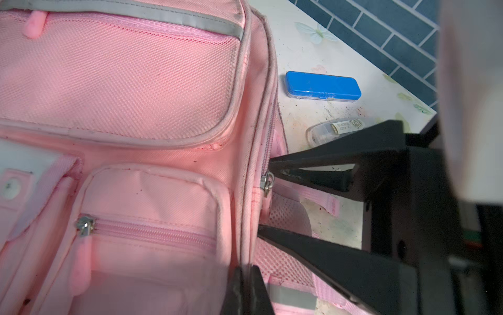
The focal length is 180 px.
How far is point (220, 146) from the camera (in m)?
0.115
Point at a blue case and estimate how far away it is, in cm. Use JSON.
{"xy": [306, 85], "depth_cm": 33.6}
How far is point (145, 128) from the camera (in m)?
0.108
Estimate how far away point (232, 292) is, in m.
0.073
